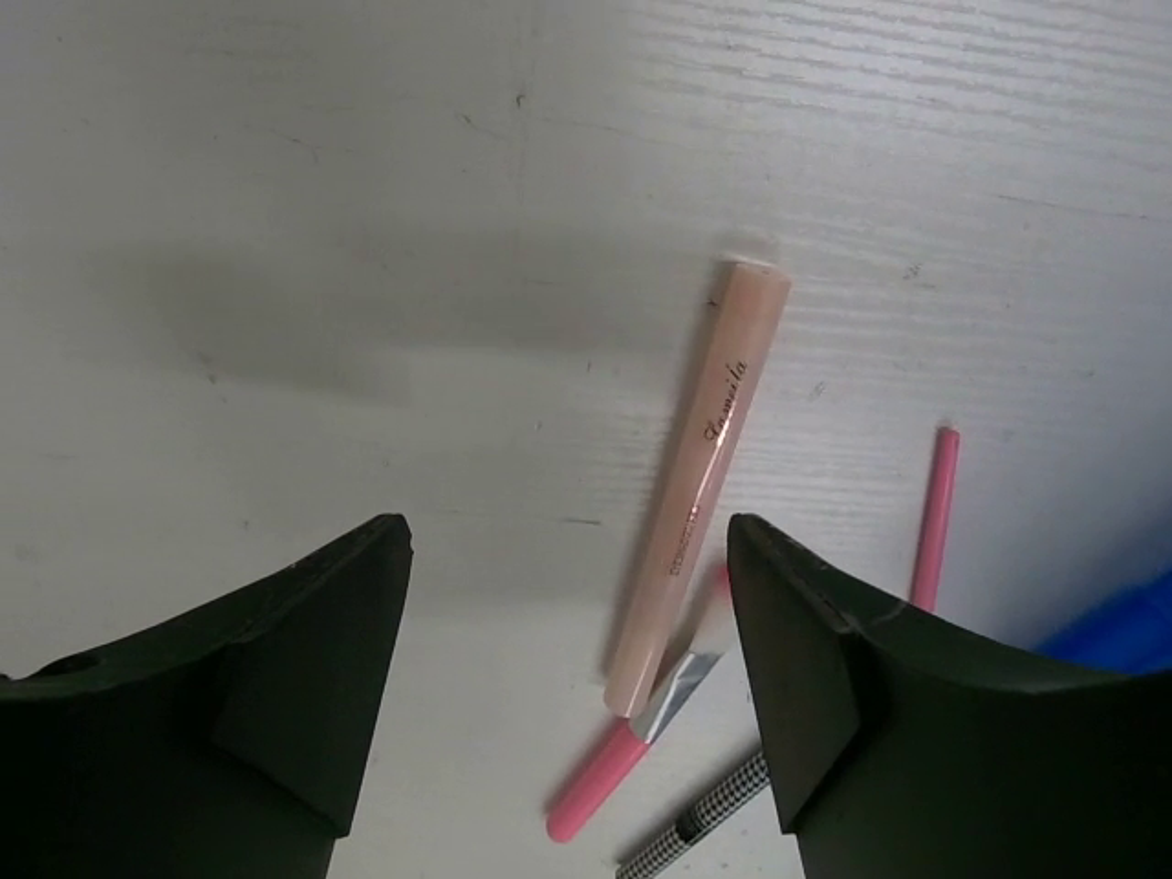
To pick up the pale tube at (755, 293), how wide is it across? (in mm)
approx. 13mm
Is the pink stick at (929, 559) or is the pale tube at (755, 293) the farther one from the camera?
the pink stick
